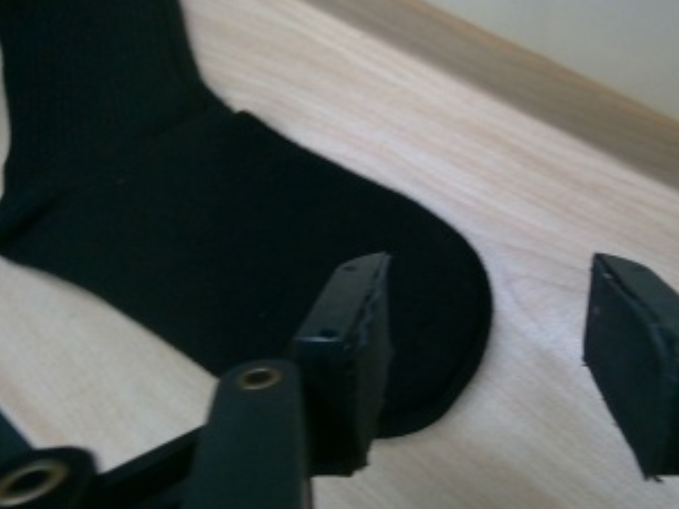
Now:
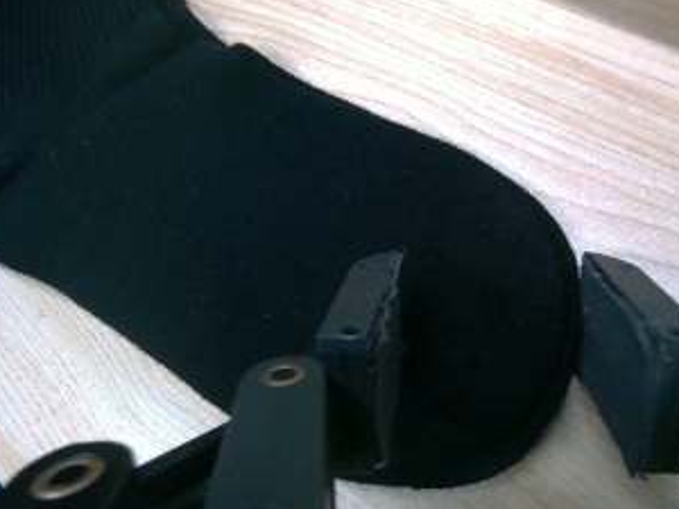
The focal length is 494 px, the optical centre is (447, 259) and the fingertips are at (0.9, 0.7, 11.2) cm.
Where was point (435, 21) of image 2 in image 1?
[395, 101]
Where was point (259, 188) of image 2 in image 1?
[256, 221]
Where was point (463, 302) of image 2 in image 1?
[407, 307]
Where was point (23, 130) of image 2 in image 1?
[62, 167]
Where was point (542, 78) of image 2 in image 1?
[470, 147]
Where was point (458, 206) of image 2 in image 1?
[406, 239]
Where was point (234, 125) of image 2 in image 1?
[238, 172]
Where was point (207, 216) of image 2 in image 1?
[214, 240]
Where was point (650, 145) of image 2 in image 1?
[543, 199]
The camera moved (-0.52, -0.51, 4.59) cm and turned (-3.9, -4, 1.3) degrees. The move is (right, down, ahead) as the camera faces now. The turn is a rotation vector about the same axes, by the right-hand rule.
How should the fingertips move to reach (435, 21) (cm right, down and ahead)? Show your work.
Same point in image 1: (395, 101)
Lens distortion: small
With the camera's turn undone = (395, 101) rotated by (3.9, 4, -1.3) degrees = (425, 65)
Disparity in y = 65 - 21 = 44 px
Pixels from centre = 65 - 259 = -194 px
Depth = (focal length * move down - pixels from centre * move ahead) / disparity = (494 * (-0.51) - (-194) * 4.59) / 44 = (-251.94 - (-890.46)) / 44 = 638.52 / 44 = 14.5 cm
Right of the camera = (x - centre x) * depth / focal length = (435 - 447) * 14.5 / 494 = -0.4 cm
Down from the camera = (y - centre y) * depth / focal length = (21 - 259) * 14.5 / 494 = -7.0 cm
Offset = (right, down, depth) - fingertips = (-0.4, -7.0, 14.5) - (0.9, 0.7, 11.2) = (-1.3, -7.7, 3.3) cm
Would the fingertips close on that exact spot? no
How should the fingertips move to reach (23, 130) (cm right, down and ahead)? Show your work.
Same point in image 1: (62, 167)
Lens distortion: small
With the camera's turn undone = (62, 167) rotated by (3.9, 4, -1.3) degrees = (108, 145)
Disparity in x = 108 - 23 = 85 px
Pixels from centre = 108 - 447 = -339 px
Depth = (focal length * move right - pixels from centre * move ahead) / disparity = (494 * (-0.52) - (-339) * 4.59) / 85 = (-256.88 - (-1556.01)) / 85 = 1299.13 / 85 = 15.3 cm
Right of the camera ≈ -13.3 cm
Down from the camera ≈ -4.1 cm
Offset = (right, down, depth) - fingertips = (-13.3, -4.1, 15.3) - (0.9, 0.7, 11.2) = (-14.2, -4.8, 4.1) cm
Would the fingertips close on that exact spot? no
